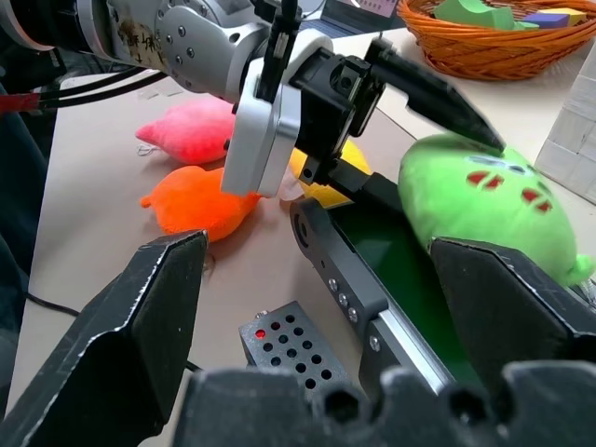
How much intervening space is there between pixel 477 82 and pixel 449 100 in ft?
1.307

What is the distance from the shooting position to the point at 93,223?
0.317 meters

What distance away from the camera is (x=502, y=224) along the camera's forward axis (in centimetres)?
17.1

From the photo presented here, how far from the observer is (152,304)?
0.064 meters

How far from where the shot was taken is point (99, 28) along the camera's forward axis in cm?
22.3

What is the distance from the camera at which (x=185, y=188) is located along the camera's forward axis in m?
0.288

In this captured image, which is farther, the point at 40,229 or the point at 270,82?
the point at 40,229

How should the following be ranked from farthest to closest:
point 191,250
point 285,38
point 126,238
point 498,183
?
point 126,238
point 498,183
point 285,38
point 191,250

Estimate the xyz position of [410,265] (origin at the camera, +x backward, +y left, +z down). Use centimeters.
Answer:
(-20.1, -6.4, 2.4)

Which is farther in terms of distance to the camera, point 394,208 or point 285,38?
point 394,208

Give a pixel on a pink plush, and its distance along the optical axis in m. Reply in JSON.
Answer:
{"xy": [191, 128], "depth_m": 0.347}

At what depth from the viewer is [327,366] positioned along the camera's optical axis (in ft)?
0.638

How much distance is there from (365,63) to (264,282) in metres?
0.159

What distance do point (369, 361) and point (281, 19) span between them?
16.7cm

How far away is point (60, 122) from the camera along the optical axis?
453 millimetres

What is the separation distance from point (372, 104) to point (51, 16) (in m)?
0.208

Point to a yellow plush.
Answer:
[352,156]

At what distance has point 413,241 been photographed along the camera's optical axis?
0.214 metres

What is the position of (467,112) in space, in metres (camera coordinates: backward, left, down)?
(-0.195, -0.094, -0.059)
